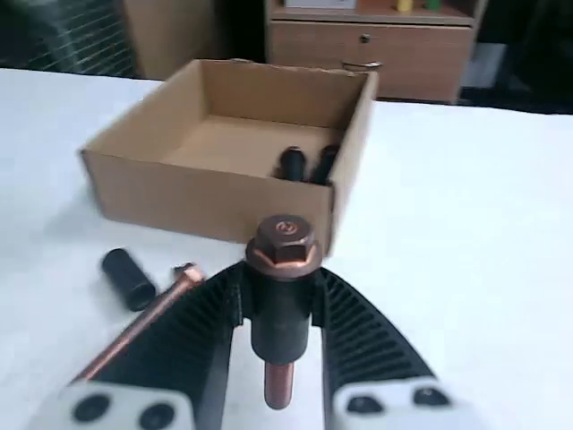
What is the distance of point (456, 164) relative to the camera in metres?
0.320

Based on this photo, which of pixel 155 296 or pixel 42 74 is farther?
pixel 42 74

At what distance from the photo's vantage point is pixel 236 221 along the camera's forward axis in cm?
24.0

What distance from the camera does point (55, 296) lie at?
21.9cm

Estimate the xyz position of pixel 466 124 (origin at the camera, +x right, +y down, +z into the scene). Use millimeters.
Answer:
(157, -83, 369)

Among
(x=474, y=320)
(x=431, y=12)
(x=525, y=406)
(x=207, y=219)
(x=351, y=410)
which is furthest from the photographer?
(x=431, y=12)

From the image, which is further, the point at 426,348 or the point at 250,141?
the point at 250,141

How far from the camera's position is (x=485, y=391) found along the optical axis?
0.177m

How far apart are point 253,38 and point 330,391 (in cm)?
186.0

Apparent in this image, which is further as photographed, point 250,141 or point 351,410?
point 250,141

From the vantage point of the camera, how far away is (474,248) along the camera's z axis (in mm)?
247

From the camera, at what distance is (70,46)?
1017 millimetres

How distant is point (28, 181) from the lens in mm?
305

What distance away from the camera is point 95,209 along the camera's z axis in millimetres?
278

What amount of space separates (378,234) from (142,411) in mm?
203

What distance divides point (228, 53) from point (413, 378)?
176.9 centimetres

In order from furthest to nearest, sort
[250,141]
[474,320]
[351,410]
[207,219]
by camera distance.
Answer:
[250,141] > [207,219] > [474,320] > [351,410]

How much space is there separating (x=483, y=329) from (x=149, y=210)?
0.201 meters

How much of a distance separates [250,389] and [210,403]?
101 mm

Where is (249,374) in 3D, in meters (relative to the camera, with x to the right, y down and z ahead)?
(-0.021, 0.072, 0.184)

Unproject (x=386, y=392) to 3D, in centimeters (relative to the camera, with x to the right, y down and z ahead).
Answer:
(1.8, 3.4, 7.8)

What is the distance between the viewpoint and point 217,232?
0.250m

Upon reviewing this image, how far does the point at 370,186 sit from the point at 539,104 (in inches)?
83.16
